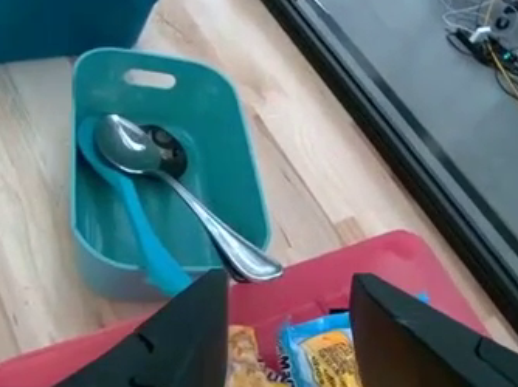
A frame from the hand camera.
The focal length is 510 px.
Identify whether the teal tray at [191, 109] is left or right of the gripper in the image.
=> Left
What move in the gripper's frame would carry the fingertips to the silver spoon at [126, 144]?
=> 8.8 centimeters left, 2.2 centimeters down and 22.7 centimeters forward
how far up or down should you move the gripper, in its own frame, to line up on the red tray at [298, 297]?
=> 9.0 centimeters down
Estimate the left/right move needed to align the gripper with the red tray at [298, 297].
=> 1.9 centimeters right
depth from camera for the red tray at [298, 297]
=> About 28.1 centimeters
